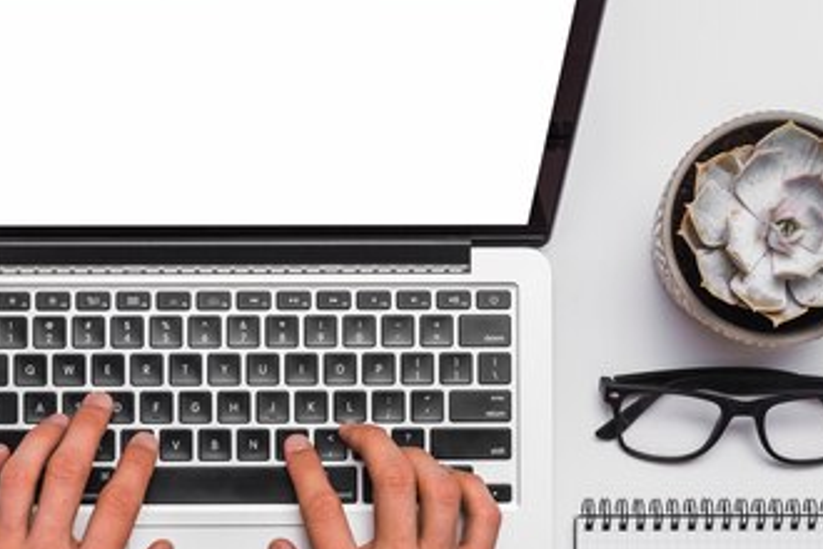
From the camera, how far is the laptop keyboard? Answer in inches. Number only.
27.1

From the camera, how far is the surface at 382,113? Answer in inches. Number only.
26.3

From the camera, how far is the keyboard key near 225,485? Answer in inches. Number only.
27.1

From the camera, how far is the surface at 150,335? Answer in inches. Number only.
27.2

From the camera, how far is the laptop? Answer in inches. Number only.
27.2

From the camera, how far is the surface at 435,293? Answer in inches. Number only.
27.3

